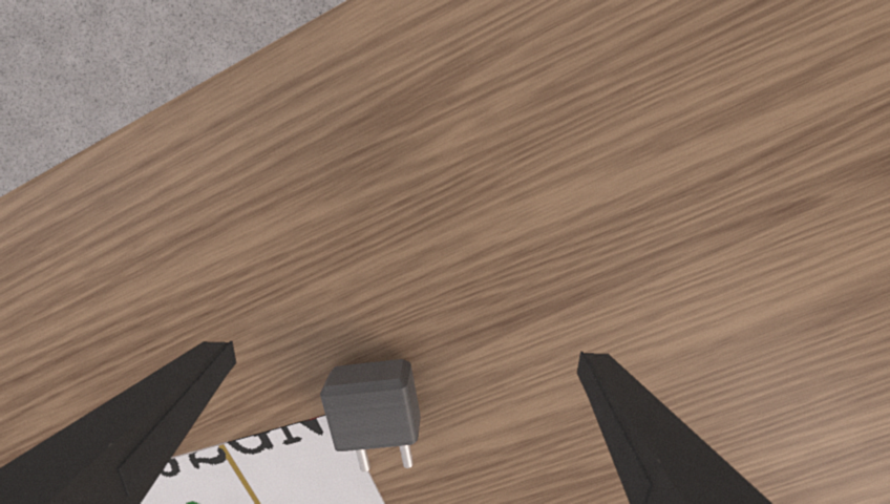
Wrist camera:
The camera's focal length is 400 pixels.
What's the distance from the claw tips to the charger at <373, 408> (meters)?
0.046 m
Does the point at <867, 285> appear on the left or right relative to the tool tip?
Right
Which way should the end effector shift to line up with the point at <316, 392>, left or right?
Left
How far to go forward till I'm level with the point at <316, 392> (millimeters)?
39 mm
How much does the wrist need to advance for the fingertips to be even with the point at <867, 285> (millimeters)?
40 mm
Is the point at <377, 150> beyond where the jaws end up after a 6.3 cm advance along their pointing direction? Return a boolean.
False
